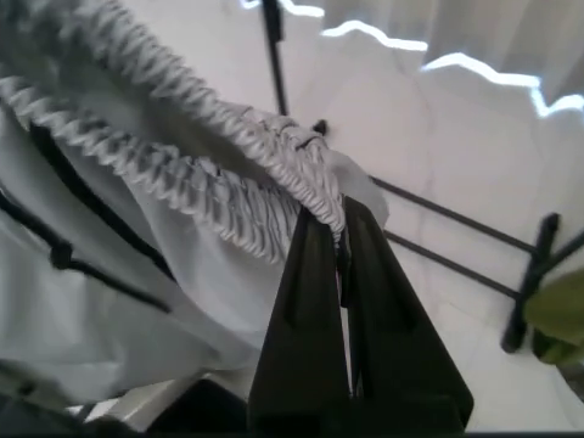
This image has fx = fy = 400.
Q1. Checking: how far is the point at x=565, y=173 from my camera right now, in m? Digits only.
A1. 1.110

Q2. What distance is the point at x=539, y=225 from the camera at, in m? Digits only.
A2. 1.042

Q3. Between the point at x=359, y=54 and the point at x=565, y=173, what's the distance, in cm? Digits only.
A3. 77.4

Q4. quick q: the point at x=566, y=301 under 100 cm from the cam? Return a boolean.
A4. true

